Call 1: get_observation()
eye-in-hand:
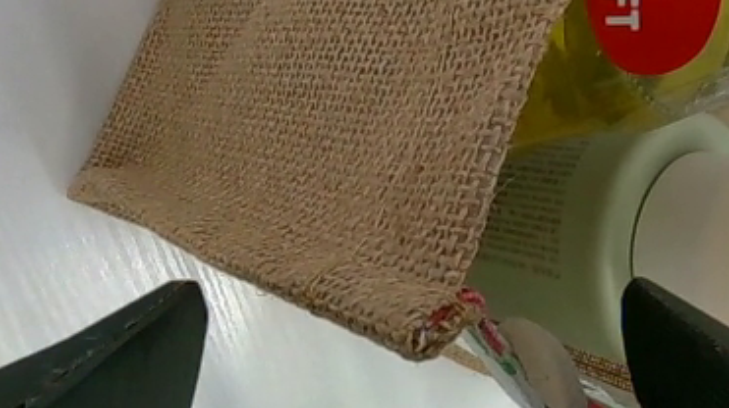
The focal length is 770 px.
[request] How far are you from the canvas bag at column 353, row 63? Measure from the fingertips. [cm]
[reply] 4.6
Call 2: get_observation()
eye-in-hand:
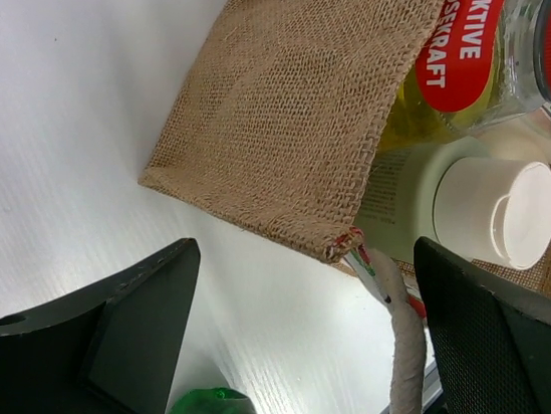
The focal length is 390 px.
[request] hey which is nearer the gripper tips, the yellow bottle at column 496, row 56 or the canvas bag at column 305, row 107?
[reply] canvas bag
